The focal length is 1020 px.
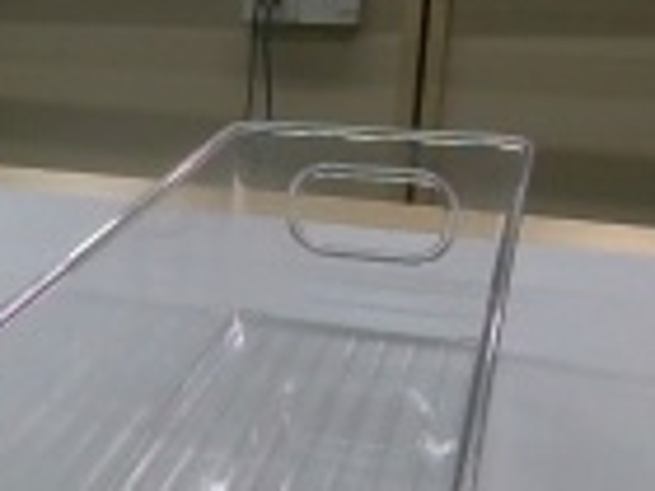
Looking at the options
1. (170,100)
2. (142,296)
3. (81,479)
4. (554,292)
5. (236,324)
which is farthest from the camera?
(170,100)

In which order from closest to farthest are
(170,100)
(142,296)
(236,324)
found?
(142,296), (236,324), (170,100)

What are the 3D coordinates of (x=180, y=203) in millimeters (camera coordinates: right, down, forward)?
(-44, -13, 304)

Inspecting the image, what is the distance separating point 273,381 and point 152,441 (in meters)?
0.056

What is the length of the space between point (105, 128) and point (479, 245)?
4.606 feet

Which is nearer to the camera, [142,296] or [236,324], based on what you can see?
[142,296]

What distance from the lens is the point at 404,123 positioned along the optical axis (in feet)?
5.272

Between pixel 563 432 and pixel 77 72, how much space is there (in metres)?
1.460

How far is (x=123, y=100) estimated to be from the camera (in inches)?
65.44

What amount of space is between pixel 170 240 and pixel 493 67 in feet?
4.309

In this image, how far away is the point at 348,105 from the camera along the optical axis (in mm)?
1607

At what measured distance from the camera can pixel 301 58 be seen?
1592 millimetres

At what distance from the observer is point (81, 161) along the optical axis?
5.622ft

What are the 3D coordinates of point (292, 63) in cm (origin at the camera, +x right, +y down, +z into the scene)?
(-6.0, -27.4, 159.4)

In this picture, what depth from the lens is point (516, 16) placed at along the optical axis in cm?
153.2

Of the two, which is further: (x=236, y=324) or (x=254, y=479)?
(x=236, y=324)

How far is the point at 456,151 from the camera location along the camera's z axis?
1.136 feet

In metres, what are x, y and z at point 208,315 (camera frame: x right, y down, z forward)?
(-0.041, 0.024, 0.350)

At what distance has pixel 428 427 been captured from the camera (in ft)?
1.046

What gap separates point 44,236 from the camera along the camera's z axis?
45.9 centimetres

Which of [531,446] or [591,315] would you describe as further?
[591,315]

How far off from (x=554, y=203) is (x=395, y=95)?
0.924ft

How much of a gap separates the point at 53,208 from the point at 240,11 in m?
1.130
